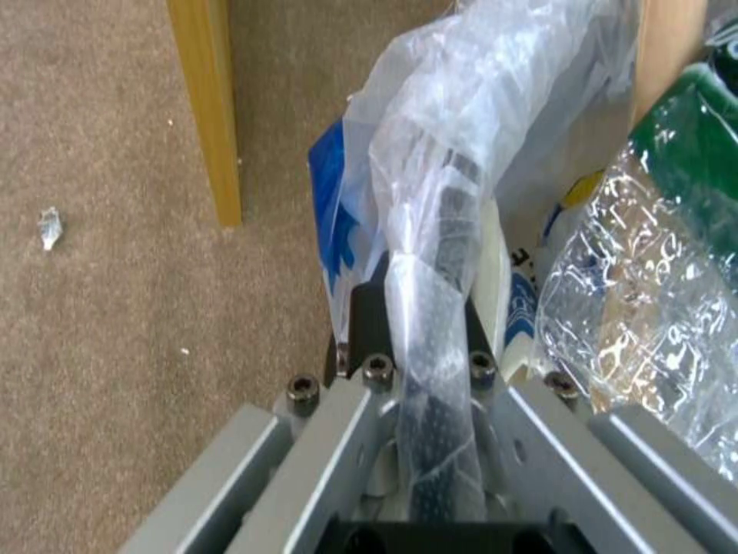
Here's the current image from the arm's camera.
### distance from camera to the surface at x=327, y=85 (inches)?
approximately 20.9 in

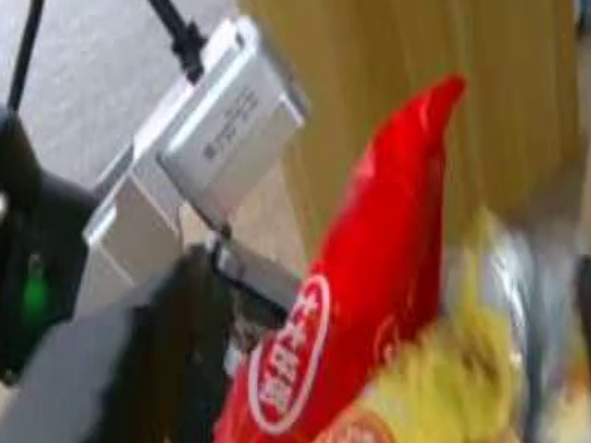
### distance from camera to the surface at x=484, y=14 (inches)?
approximately 32.1 in

